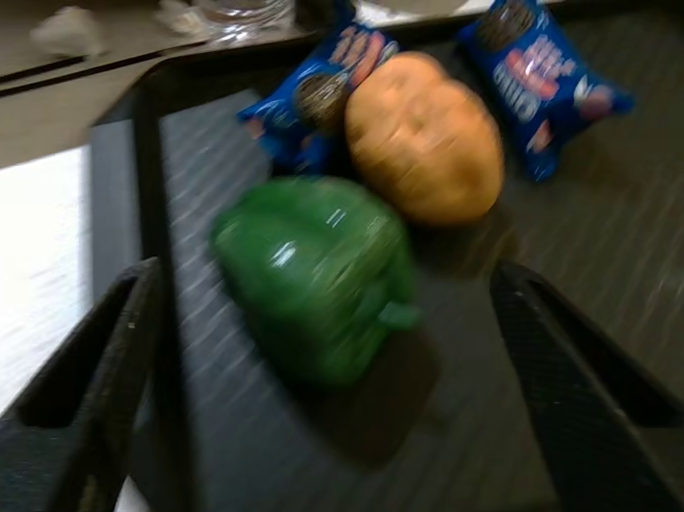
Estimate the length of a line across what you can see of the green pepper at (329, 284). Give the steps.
Real span ≈ 9.1 cm
Opposite edges: (272, 179), (371, 361)
Span in pixels = √((371 − 272)² + (361 − 179)²) = 207 px
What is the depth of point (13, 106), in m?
0.369
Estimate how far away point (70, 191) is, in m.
0.327
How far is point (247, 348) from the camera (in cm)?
25.9
